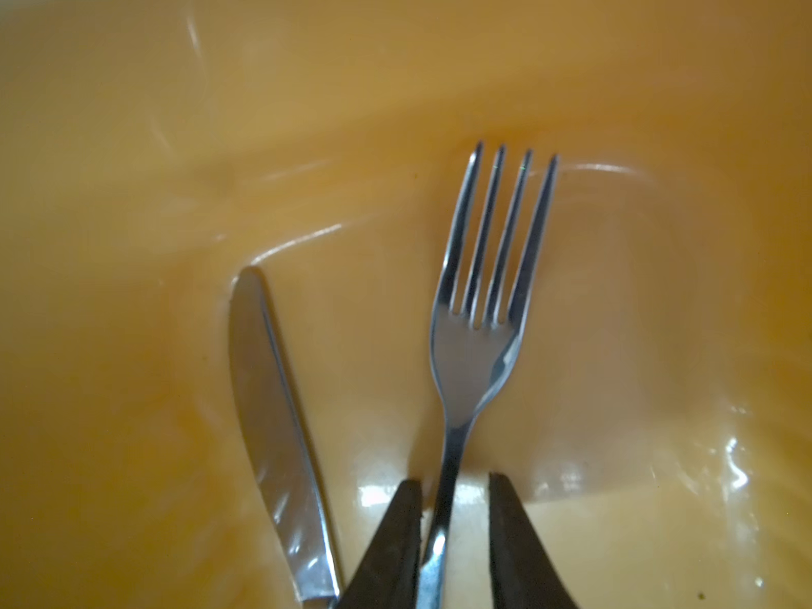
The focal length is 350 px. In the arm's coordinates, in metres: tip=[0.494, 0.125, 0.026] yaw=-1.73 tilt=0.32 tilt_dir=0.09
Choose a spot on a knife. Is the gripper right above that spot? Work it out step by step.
Knife: pixel (277, 443)
Where the gripper would land: (446, 495)
Error right in the image: about -0.048 m
Error up in the image: about 0.010 m
Image right, in the arm's axes = (cos(yaw), sin(yaw)) = (cos(-1.73), sin(-1.73)) = (-0.159, -0.987)
Image up, in the arm's axes = (-sin(yaw), cos(yaw)) = (0.987, -0.159)
Move = error right * image right + error up * image up = -0.048 * (-0.159, -0.987) + 0.010 * (0.987, -0.159) = (0.018, 0.046) m
Goal = tip + move = (0.494, 0.125) + (0.018, 0.046) = (0.512, 0.171) m
Length of the move = sqrt(0.018^2 + 0.046^2) = 0.049 m
Lined up (within 0.02 m)? 0.049 >= 0.02, so no
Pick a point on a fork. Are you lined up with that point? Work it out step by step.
Fork: pixel (471, 353)
Where the gripper would land: (446, 495)
Error right in the image: about 0.007 m
Error up in the image: about 0.039 m
Image right, in the arm's axes = (cos(yaw), sin(yaw)) = (cos(-1.73), sin(-1.73)) = (-0.159, -0.987)
Image up, in the arm's axes = (-sin(yaw), cos(yaw)) = (0.987, -0.159)
Move = error right * image right + error up * image up = 0.007 * (-0.159, -0.987) + 0.039 * (0.987, -0.159) = (0.037, -0.013) m
Goal = tip + move = (0.494, 0.125) + (0.037, -0.013) = (0.531, 0.112) m
Length of the move = sqrt(0.037^2 + (-0.013)^2) = 0.039 m
Lined up (within 0.02 m)? 0.039 >= 0.02, so no
